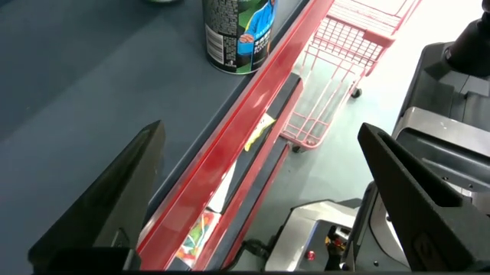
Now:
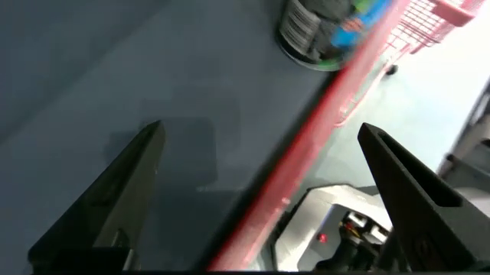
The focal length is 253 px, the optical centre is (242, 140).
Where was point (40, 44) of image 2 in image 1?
[27, 76]
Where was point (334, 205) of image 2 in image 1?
[318, 222]
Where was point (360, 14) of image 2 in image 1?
[248, 31]
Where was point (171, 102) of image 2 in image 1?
[127, 106]
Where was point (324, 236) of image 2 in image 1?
[312, 254]
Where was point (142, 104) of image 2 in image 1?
[105, 109]
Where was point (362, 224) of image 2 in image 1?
[348, 238]
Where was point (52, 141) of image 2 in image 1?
[34, 141]
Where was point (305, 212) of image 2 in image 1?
[290, 231]
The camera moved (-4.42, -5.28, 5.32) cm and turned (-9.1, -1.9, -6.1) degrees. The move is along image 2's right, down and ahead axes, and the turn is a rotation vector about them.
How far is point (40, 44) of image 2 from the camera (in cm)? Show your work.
Match in image 1: (27, 76)
Lens distortion: small
Without the rotation = (27, 76) rotated by (9.1, 1.9, 6.1) degrees = (39, 10)
Shift in y = 10 - 44 = -34 px
Pixels from centre = 10 - 140 = -130 px
Depth = (focal length × move down - pixels from centre × move ahead) / shift = (253 × (-5.28) - (-130) × 5.32) / (-34) = (-1335.84 - (-691.6)) / (-34) = -644.24 / (-34) = 18.9 cm
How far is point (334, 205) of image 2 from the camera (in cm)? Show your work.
Match in image 1: (318, 222)
Lens distortion: small
Without the rotation = (318, 222) rotated by (9.1, 1.9, 6.1) degrees = (317, 188)
Shift in x = 317 - 334 = -17 px
Pixels from centre = 317 - 242 = 75 px
Depth = (focal length × move right - pixels from centre × move ahead) / shift = (253 × (-4.42) - 75 × 5.32) / (-17) = (-1118.26 - 399) / (-17) = -1517.26 / (-17) = 89.3 cm
